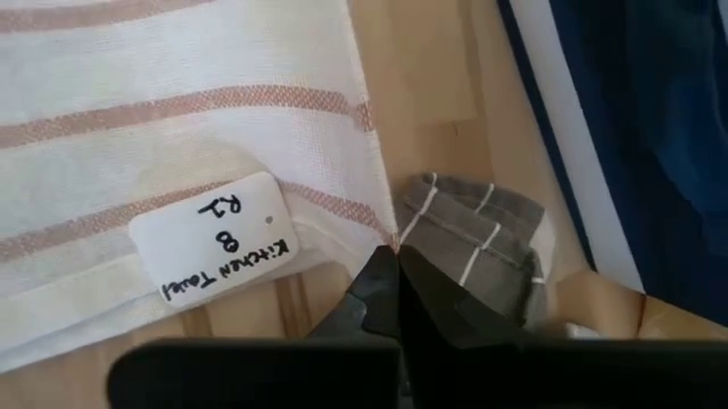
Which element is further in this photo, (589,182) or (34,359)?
(589,182)

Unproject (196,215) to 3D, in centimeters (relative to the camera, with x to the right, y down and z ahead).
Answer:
(-6.0, 0.3, 13.1)

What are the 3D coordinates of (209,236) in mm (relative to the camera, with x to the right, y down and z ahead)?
(-56, 11, 133)

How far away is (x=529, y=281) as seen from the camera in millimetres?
154

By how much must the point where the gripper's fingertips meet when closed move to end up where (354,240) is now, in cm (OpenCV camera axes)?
(-1.5, -0.5, 3.5)

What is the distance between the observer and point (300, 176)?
144 mm

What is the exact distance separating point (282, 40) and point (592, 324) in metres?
0.254

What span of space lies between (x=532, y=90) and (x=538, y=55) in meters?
0.021

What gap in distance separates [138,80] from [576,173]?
0.715 feet

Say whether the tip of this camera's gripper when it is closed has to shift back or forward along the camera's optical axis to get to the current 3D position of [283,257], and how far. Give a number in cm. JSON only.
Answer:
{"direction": "forward", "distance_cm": 3.4}

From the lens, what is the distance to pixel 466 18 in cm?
19.3

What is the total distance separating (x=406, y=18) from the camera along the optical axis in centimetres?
17.6

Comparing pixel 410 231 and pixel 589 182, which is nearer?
pixel 410 231

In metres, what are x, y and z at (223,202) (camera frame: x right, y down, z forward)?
(-0.052, -0.001, 0.135)

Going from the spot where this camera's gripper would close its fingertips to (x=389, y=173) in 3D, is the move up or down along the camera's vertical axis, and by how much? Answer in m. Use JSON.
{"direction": "up", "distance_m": 0.034}

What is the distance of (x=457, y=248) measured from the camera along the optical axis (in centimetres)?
15.6

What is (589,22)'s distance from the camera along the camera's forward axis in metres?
0.160

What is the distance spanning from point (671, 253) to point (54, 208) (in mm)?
262

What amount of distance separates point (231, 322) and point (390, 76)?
0.126 m

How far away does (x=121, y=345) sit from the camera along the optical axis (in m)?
0.124

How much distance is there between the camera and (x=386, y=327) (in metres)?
0.061

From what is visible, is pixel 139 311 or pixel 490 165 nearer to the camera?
pixel 139 311

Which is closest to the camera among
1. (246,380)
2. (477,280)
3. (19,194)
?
(246,380)

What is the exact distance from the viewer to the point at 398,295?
0.075 meters

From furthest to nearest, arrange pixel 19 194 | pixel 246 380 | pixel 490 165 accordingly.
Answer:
pixel 490 165
pixel 19 194
pixel 246 380

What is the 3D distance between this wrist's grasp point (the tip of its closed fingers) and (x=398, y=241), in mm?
14

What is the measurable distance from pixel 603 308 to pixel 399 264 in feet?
0.745
